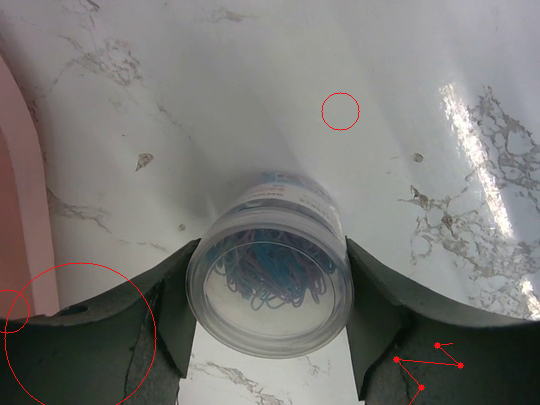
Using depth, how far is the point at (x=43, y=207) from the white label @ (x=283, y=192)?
115 mm or so.
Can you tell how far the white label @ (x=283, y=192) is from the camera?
133 mm or so.
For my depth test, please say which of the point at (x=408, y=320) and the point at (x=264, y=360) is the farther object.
The more distant is the point at (x=264, y=360).
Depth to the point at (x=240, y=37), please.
Depth: 133 mm.
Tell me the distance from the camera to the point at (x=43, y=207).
The camera is 155 mm from the point at (x=43, y=207).
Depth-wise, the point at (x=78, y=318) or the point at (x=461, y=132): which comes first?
Should be the point at (x=78, y=318).
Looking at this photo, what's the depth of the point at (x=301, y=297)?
Depth: 116 mm.
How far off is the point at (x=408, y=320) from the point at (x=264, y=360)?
Approximately 151 mm.
